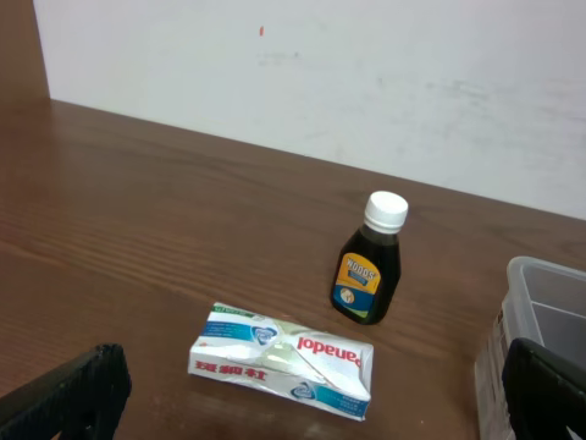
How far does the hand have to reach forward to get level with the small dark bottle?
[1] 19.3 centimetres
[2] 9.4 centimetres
1
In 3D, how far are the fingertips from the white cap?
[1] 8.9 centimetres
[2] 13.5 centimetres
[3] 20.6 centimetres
3
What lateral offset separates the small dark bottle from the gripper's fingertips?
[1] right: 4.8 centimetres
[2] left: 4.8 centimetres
1
